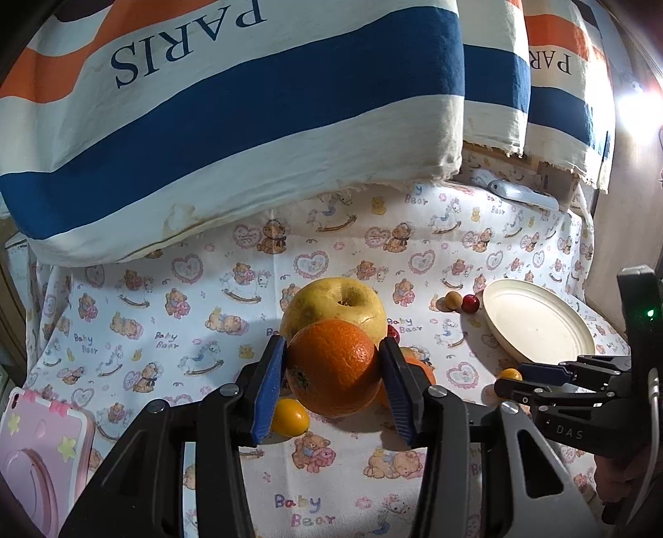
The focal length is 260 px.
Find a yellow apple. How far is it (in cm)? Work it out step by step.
Location: (335, 297)
Opposite edges: (286, 308), (385, 312)
Size in pixels = √((385 − 286)² + (312 − 308)²) = 99 px
Real size ≈ 7.7 cm
Distance = focal length × real size ÷ size in pixels = 260 × 7.7 ÷ 99 = 20.2 cm
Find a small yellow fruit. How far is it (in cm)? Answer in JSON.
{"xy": [291, 421], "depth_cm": 15.0}
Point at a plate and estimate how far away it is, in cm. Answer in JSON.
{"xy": [530, 322], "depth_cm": 26.4}
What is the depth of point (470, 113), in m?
0.18
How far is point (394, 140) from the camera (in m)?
0.12
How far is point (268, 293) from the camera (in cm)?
26.6
